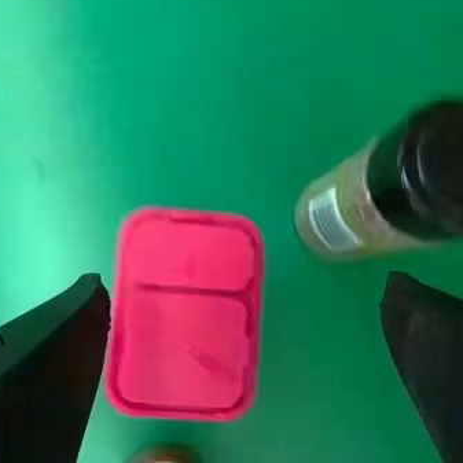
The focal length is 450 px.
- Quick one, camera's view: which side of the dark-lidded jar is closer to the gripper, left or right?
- Left
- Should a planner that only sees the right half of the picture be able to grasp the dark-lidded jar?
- Yes
